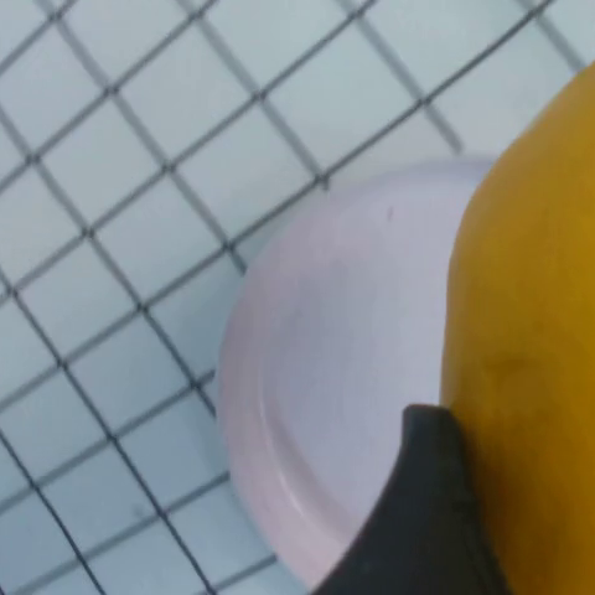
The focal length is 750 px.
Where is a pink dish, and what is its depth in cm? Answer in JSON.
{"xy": [334, 410], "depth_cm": 28.5}
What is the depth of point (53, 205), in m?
0.31
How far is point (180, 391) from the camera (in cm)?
30.8
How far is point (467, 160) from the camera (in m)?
0.24
